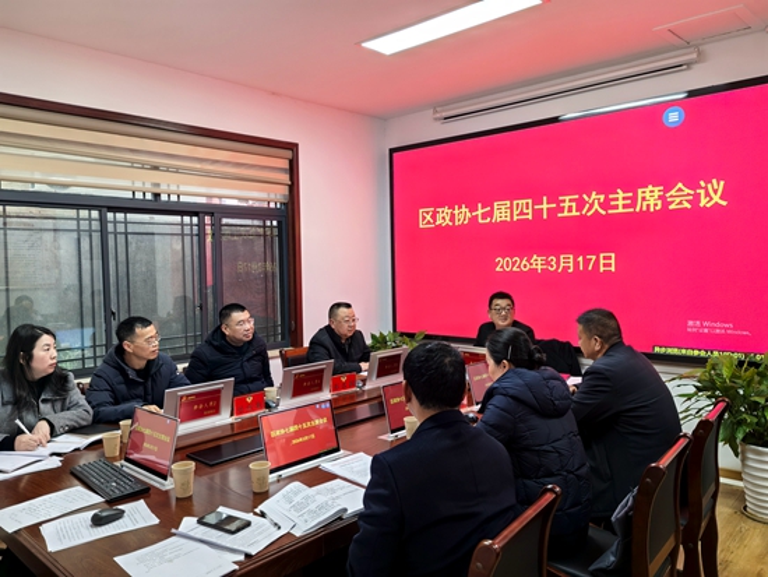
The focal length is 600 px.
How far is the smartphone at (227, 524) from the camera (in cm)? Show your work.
Edges: (201, 516), (244, 528)
Actual size across the line of sight ≈ 13.4 cm
Size in pixels = √((244 - 201)² + (528 - 516)²) = 45 px
Depth = focal length × actual size / size in pixels = 600 × 13.4 / 45 = 178.7 cm
